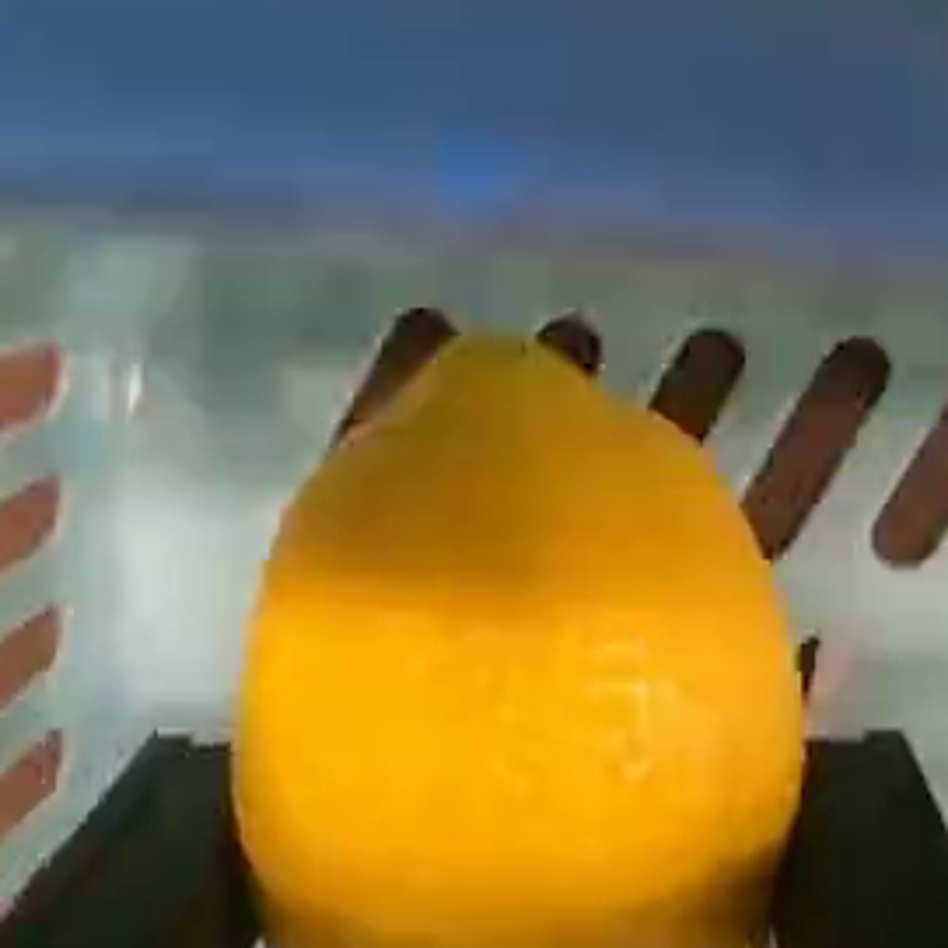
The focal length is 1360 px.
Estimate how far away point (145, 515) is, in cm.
20.8
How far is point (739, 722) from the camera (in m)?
0.118
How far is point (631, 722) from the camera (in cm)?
11.2
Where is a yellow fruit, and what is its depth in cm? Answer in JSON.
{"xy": [515, 753], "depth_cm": 11.0}
